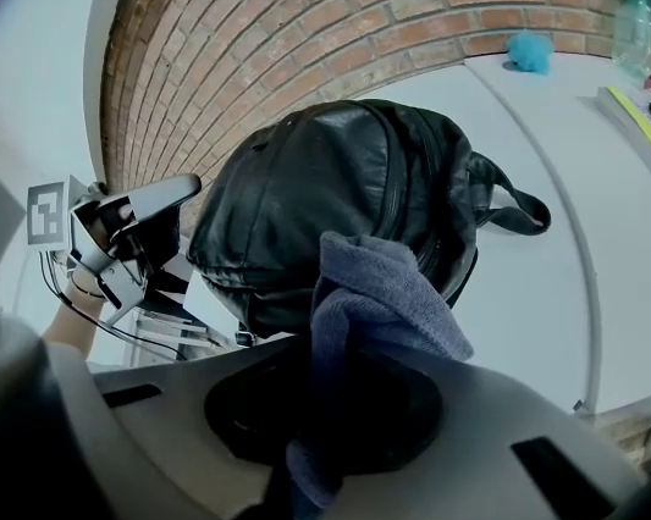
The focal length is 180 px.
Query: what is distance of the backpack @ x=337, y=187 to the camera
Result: 0.154 meters
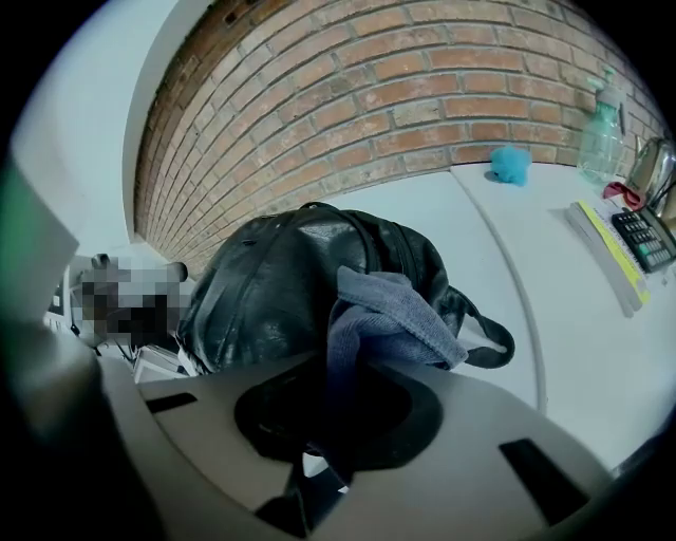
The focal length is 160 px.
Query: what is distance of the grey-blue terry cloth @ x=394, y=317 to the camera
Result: 0.100 meters
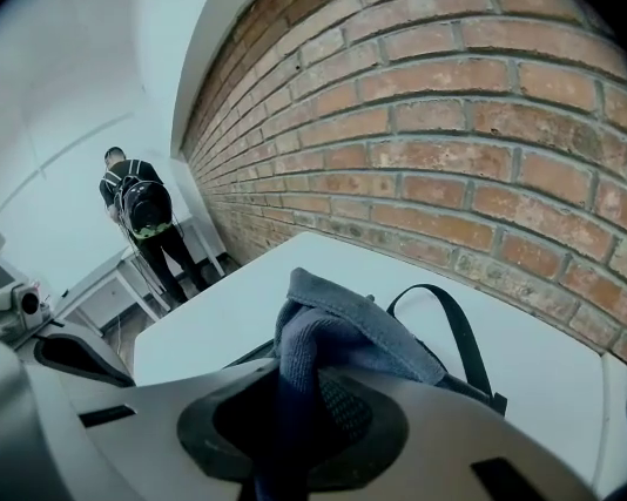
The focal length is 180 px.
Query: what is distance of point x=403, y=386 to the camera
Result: 0.061 meters
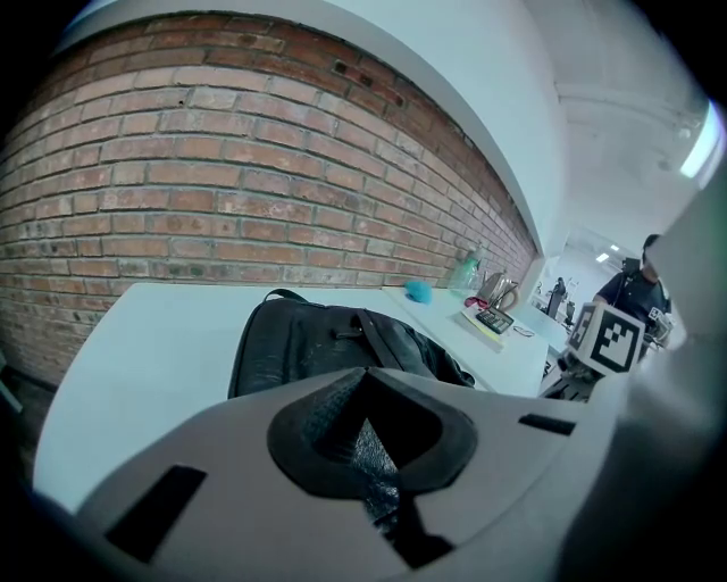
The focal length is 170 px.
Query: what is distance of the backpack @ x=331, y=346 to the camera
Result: 0.172 meters
